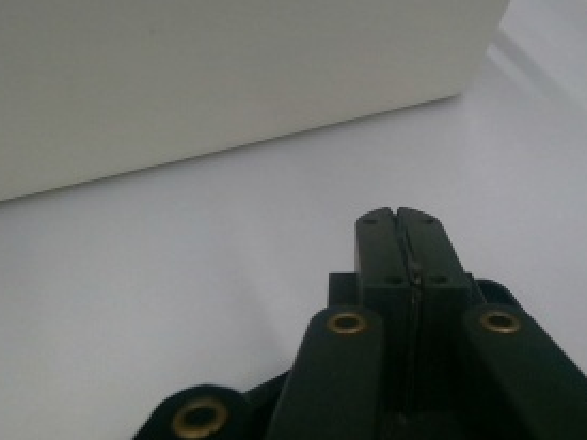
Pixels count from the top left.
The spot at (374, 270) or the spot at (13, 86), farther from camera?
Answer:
the spot at (13, 86)
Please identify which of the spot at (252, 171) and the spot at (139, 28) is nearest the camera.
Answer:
the spot at (139, 28)
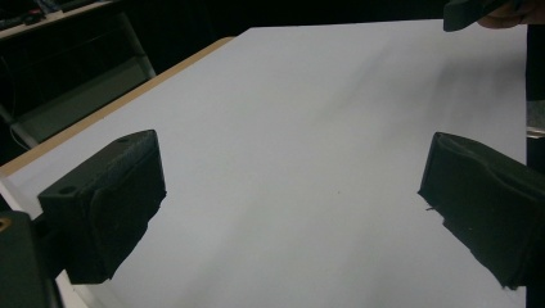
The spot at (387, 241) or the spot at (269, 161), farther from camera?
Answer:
the spot at (269, 161)
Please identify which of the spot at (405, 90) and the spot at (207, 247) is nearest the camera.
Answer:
the spot at (207, 247)
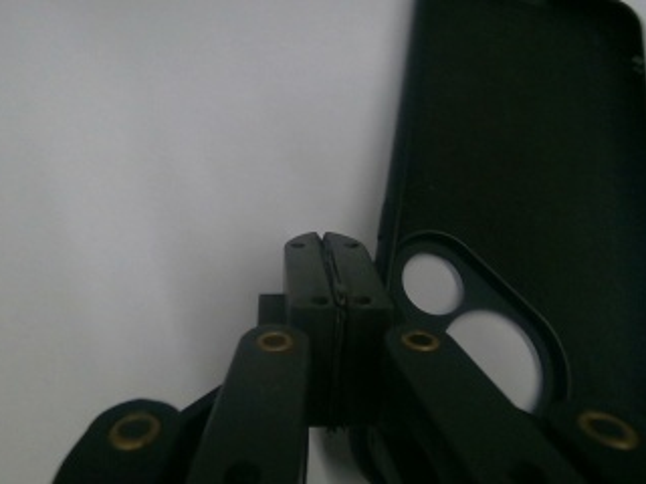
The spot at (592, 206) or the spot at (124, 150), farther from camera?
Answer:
the spot at (592, 206)
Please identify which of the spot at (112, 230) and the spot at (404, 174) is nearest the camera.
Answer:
the spot at (112, 230)
